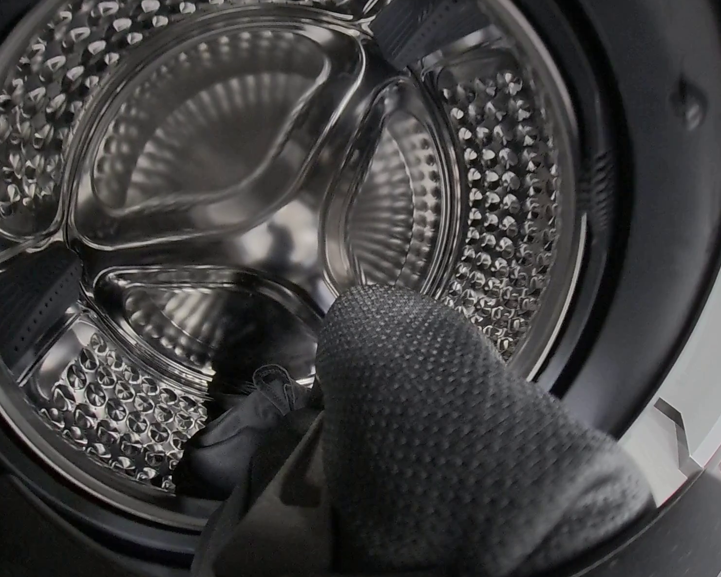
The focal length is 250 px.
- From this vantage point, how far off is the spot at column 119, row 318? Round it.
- 23 centimetres, roughly.
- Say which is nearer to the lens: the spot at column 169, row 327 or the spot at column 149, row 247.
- the spot at column 149, row 247
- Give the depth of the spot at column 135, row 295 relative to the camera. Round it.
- 24 centimetres, roughly.
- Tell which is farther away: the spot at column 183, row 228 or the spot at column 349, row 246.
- The farther one is the spot at column 349, row 246.
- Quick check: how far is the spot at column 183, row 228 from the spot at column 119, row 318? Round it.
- That's roughly 15 centimetres.
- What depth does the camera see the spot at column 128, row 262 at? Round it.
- It's roughly 22 centimetres from the lens.
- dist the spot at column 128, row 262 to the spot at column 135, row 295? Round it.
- About 4 centimetres.
